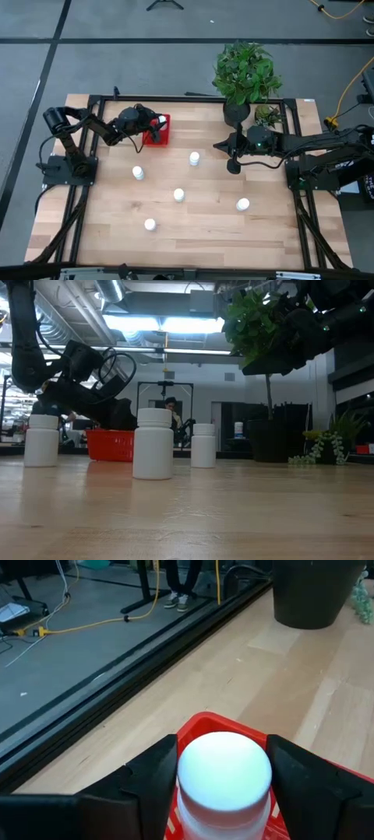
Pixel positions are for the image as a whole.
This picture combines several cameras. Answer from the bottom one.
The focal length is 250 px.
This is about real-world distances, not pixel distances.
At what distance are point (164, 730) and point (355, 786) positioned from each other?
0.155 m

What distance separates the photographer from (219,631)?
0.335 m

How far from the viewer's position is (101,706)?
0.215 m

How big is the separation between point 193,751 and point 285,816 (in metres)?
0.038

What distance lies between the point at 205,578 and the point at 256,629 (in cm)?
261.3

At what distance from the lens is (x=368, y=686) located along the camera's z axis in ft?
0.754

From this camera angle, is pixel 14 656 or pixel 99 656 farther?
pixel 14 656

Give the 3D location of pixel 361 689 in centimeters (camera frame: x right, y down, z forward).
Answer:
(16.0, -1.0, 22.7)

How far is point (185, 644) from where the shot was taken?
29.1cm

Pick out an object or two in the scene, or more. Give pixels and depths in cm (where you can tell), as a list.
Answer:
- black frame rail (119,687): 22.7 cm
- white pill bottle (224,771): 8.6 cm
- basket (201,722)

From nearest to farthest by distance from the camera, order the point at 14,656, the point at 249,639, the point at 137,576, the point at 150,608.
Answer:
1. the point at 249,639
2. the point at 14,656
3. the point at 150,608
4. the point at 137,576

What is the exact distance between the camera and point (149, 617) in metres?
2.463

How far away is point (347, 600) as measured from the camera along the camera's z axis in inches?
14.65

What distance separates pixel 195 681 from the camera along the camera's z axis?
25.4cm

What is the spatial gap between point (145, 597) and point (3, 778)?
9.252 ft

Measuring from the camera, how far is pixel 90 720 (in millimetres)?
209

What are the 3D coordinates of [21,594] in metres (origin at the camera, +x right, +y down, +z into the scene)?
(-2.045, -1.303, 3.138)

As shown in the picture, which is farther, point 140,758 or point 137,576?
point 137,576
